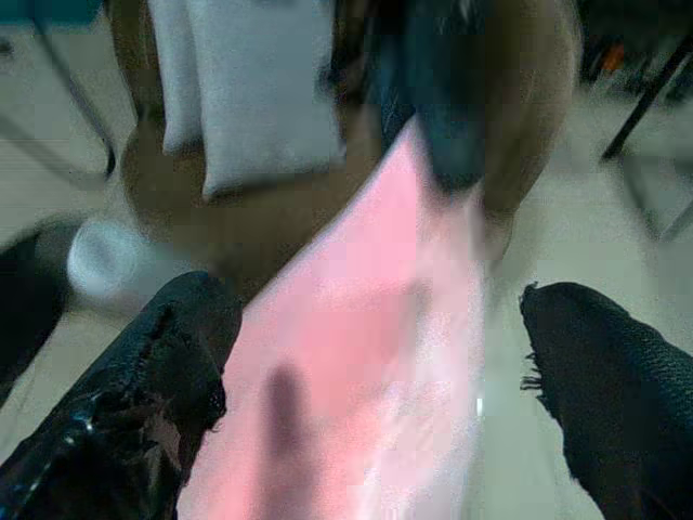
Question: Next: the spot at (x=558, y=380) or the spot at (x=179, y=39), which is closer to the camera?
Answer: Between the spot at (x=558, y=380) and the spot at (x=179, y=39), the one that comes first in depth is the spot at (x=558, y=380).

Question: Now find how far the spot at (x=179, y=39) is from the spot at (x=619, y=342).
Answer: The real-world distance between the spot at (x=619, y=342) and the spot at (x=179, y=39) is approximately 79.6 centimetres.

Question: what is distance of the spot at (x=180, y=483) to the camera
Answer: The image puts the spot at (x=180, y=483) at a depth of 7.1 centimetres.

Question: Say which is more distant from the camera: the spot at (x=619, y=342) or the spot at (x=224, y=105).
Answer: Between the spot at (x=619, y=342) and the spot at (x=224, y=105), the more distant from the lens is the spot at (x=224, y=105).

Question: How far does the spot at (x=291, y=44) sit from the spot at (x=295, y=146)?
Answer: The vector from the spot at (x=295, y=146) to the spot at (x=291, y=44) has a length of 15.5 centimetres.

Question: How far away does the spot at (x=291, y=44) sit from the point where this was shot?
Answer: The estimated depth of the spot at (x=291, y=44) from the camera is 65.4 centimetres.

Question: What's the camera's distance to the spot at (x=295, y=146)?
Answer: Relative to the camera, the spot at (x=295, y=146) sits at a depth of 73.5 centimetres.

